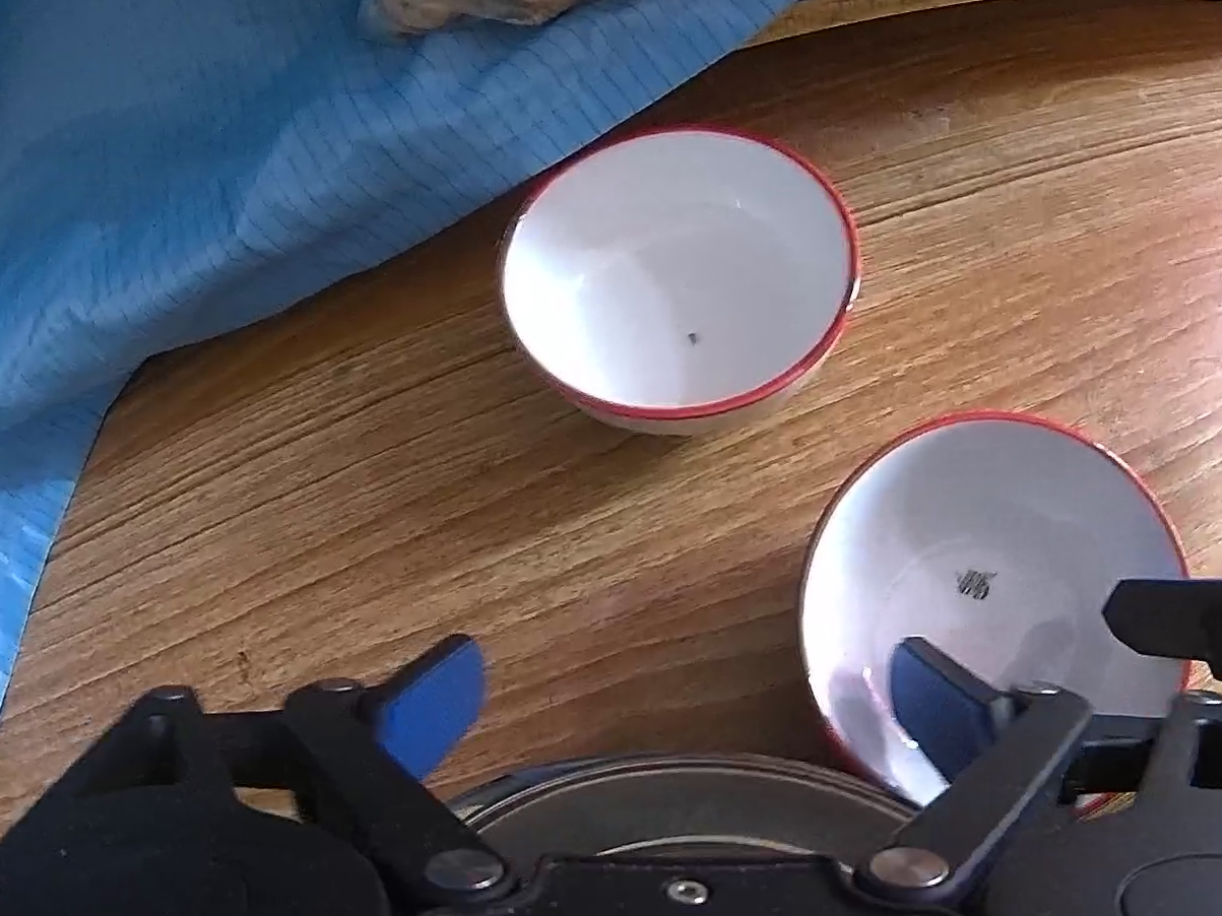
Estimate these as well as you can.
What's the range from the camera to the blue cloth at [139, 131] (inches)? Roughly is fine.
around 6 inches

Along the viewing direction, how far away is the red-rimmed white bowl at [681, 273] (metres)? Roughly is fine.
around 0.20 metres

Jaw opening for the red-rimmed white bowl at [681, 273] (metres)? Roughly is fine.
around 0.09 metres

